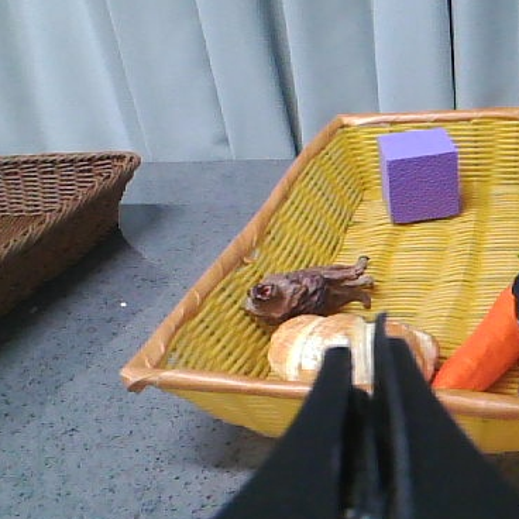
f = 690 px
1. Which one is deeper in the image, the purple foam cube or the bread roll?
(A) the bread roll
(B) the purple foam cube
(B) the purple foam cube
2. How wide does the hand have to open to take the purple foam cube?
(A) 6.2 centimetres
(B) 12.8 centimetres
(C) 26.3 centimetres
(A) 6.2 centimetres
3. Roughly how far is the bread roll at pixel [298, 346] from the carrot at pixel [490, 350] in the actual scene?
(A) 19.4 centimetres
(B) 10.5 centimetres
(B) 10.5 centimetres
